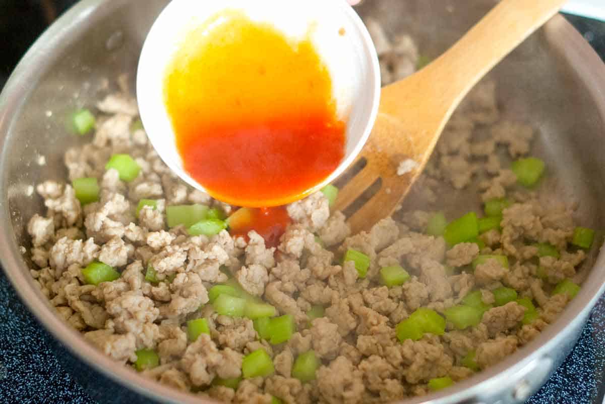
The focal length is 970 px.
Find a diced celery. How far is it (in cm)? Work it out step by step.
Location: (420, 324)
Endpoints: (396, 331), (444, 318)
Apparent span = sqrt((444 - 396)**2 + (331 - 318)**2) = 50 px
Physical span ~ 1.7 cm
Distance from the camera = focal length * physical span / apparent span = 970 * 1.7 / 50 = 33.0 cm
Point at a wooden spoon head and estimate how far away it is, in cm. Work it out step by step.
Location: (390, 155)
Endpoints: (353, 233), (421, 71)
Apparent span = sqrt((421 - 353)**2 + (233 - 71)**2) = 176 px
Physical span ~ 6.7 cm
Distance from the camera = focal length * physical span / apparent span = 970 * 6.7 / 176 = 36.9 cm
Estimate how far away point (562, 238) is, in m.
0.358
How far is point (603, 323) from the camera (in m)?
0.344
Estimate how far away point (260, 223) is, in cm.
36.6
